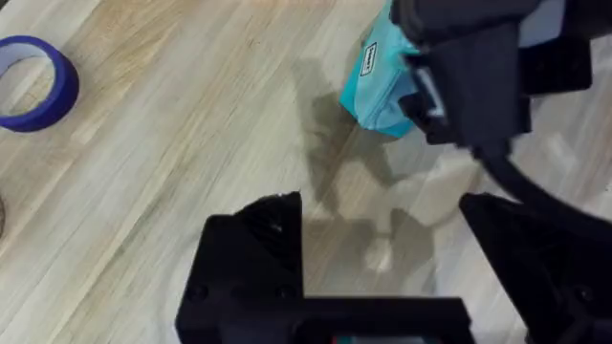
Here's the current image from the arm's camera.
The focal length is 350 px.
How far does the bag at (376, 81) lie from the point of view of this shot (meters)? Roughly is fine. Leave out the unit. 0.31
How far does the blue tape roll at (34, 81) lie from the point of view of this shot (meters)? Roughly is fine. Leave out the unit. 0.37
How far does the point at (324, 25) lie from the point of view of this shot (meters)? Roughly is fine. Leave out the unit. 0.39
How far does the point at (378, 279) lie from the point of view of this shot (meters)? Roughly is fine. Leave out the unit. 0.34
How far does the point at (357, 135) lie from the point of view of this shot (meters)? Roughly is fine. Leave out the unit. 0.37
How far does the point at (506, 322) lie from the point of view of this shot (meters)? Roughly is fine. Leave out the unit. 0.33
